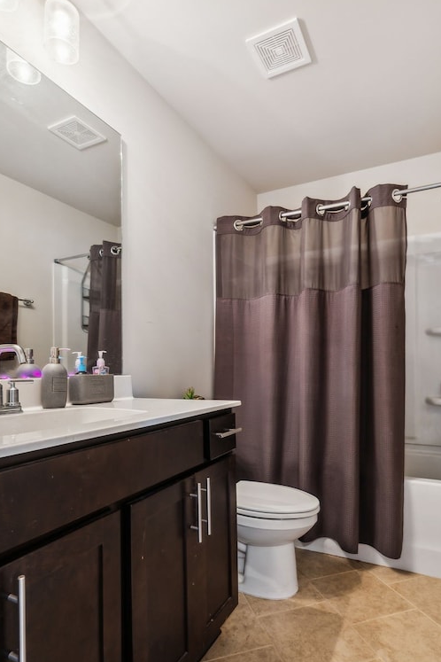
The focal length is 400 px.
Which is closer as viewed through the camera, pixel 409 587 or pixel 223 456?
pixel 223 456

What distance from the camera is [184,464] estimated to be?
111 centimetres

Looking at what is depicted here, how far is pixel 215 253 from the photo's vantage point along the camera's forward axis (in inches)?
95.6

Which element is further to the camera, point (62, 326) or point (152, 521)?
point (62, 326)

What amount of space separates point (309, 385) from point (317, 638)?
41.6 inches

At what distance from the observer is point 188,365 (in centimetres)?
213

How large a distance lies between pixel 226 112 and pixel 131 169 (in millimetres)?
672

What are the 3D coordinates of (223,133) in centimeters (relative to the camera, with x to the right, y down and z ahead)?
(2, -109, 232)

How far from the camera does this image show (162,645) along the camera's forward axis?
96cm

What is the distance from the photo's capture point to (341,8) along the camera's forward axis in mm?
1558

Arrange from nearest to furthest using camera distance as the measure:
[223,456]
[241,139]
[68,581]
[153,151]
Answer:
1. [68,581]
2. [223,456]
3. [153,151]
4. [241,139]

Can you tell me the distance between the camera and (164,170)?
2024mm

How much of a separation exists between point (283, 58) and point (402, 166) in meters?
1.21

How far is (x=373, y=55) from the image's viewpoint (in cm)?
178

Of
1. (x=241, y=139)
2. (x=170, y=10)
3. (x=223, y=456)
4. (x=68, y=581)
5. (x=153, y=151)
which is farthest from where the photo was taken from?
(x=241, y=139)

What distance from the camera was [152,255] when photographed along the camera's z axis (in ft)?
6.29

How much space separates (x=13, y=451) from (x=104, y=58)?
5.48 ft

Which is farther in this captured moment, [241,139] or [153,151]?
[241,139]

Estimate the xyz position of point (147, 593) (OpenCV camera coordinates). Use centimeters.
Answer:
(-17, 62, 92)

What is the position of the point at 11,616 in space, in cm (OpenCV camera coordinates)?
(-33, 45, 62)

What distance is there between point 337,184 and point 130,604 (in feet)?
8.87

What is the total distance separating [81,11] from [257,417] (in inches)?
74.7

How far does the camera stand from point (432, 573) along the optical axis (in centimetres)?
176
